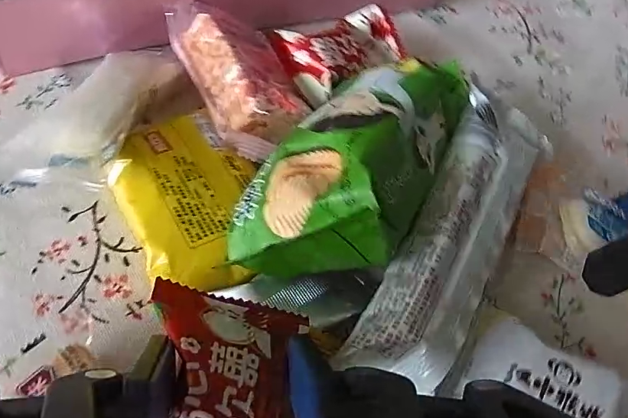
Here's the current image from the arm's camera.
width of the green packet at pixel 334,199: 1.9in
closer to viewer the green packet at pixel 334,199 vs the red packet at pixel 364,41: the green packet
the red packet at pixel 364,41–the green packet at pixel 334,199 distance: 5.2in
